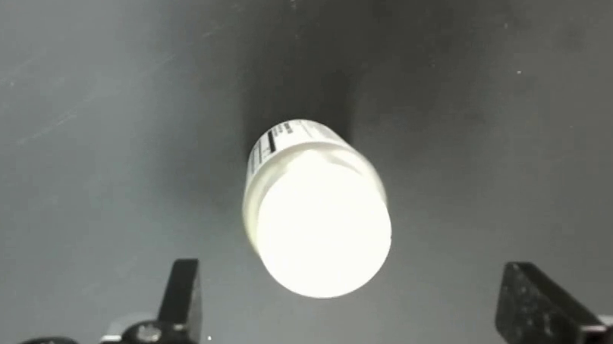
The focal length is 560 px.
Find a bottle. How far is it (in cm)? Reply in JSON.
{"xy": [315, 204], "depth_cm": 17.0}
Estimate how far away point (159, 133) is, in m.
0.268
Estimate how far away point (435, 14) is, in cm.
25.2
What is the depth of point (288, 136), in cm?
21.5
